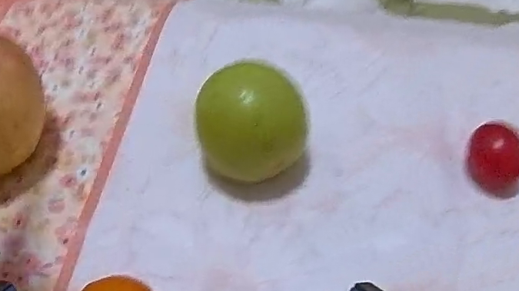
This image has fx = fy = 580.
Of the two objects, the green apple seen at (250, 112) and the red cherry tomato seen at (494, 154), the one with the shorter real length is the red cherry tomato.
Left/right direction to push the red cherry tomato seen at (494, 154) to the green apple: left.
